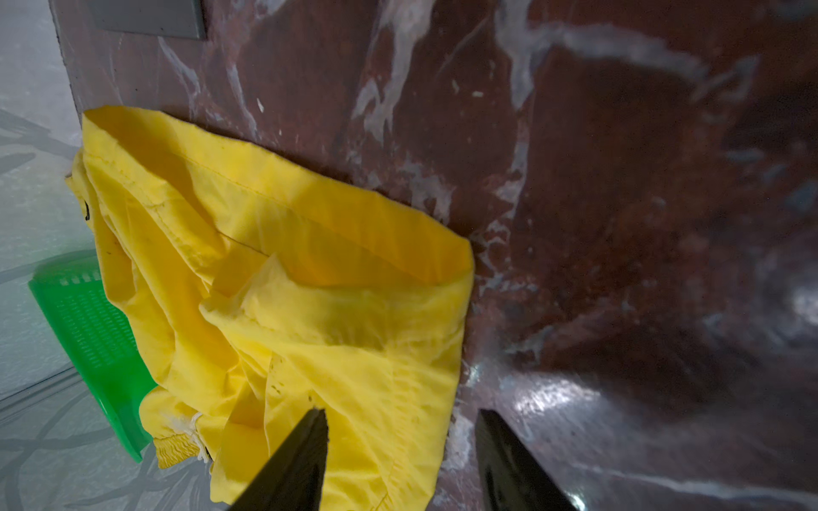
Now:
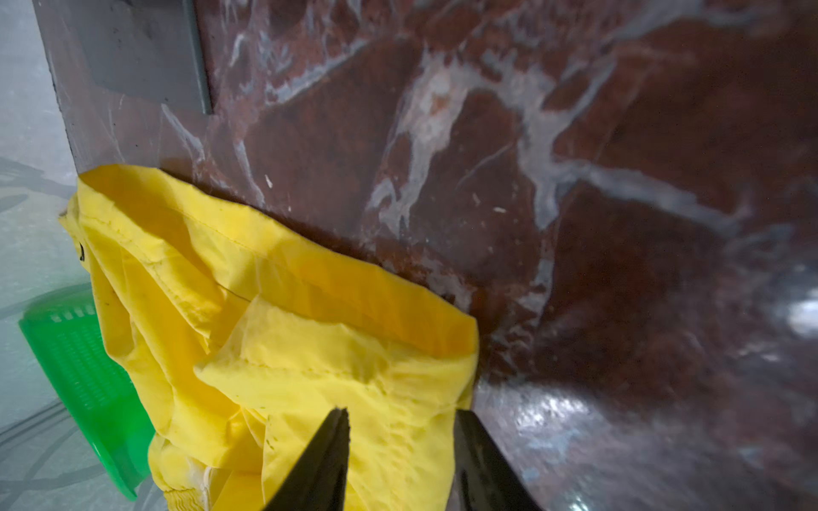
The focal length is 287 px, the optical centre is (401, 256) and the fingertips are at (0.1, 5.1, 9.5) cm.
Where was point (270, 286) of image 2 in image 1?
[271, 228]
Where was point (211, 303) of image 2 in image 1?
[212, 249]
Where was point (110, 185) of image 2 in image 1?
[114, 123]
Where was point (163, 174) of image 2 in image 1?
[166, 116]
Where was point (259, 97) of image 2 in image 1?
[249, 12]
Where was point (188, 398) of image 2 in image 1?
[189, 344]
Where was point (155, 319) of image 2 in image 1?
[157, 263]
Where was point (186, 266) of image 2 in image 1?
[188, 210]
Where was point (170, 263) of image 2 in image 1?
[172, 205]
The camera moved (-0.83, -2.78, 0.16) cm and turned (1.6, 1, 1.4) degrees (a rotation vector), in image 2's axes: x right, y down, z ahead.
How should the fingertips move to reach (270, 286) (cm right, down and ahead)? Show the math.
In image 1: (271, 228)
Lens distortion: small, but non-square pixels can throw off triangulation
Estimated depth ≈ 14.6 cm
Right of the camera = (x - centre x) × depth / focal length = (270 - 401) × 14.6 / 287 = -6.7 cm
Down from the camera = (y - centre y) × depth / focal length = (286 - 256) × 14.6 / 287 = 1.5 cm
Offset = (right, down, depth) - fingertips = (-6.7, 1.5, 14.6) - (0.1, 5.1, 9.5) = (-6.8, -3.6, 5.1) cm
Is that point where the fingertips would close? no
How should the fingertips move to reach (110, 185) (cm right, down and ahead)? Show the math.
In image 1: (114, 123)
Lens distortion: small, but non-square pixels can throw off triangulation
Estimated depth ≈ 18.3 cm
Right of the camera ≈ -18.6 cm
Down from the camera ≈ -4.3 cm
Offset = (right, down, depth) - fingertips = (-18.6, -4.3, 18.3) - (0.1, 5.1, 9.5) = (-18.7, -9.4, 8.8) cm
Is that point where the fingertips would close? no
